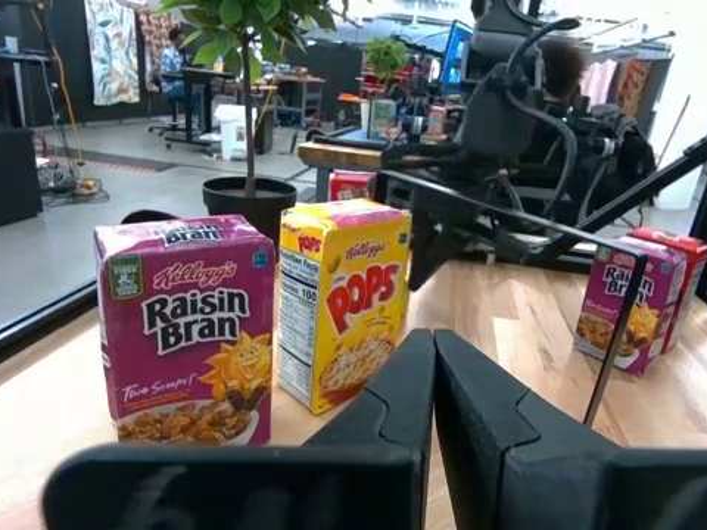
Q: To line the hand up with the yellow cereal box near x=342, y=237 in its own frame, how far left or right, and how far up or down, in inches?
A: 1.6 left, then 0.8 down
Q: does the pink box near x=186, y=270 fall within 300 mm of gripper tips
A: Yes
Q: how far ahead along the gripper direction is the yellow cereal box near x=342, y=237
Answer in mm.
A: 168
